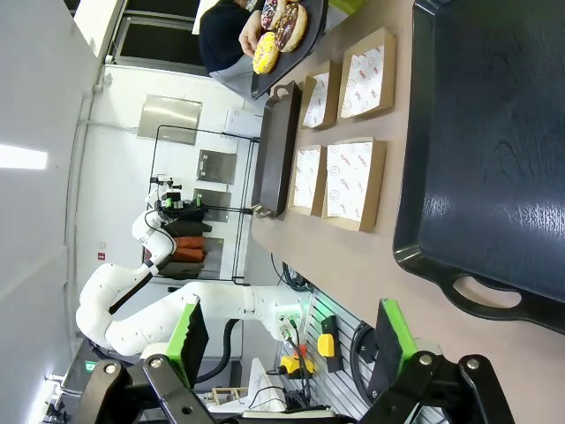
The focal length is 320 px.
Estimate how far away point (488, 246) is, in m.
0.280
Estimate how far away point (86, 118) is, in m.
3.580
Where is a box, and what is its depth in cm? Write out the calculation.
Pixel: (367, 215)
Edges: (349, 230), (357, 138)
Apparent size = √((357 − 349)² + (230 − 138)²) = 92 px
Real size ≈ 15.3 cm
Depth = focal length × real size / apparent size = 320 × 15.3 / 92 = 53.2 cm
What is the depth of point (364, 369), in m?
0.670
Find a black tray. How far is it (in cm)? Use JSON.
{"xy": [481, 214], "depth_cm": 29.2}
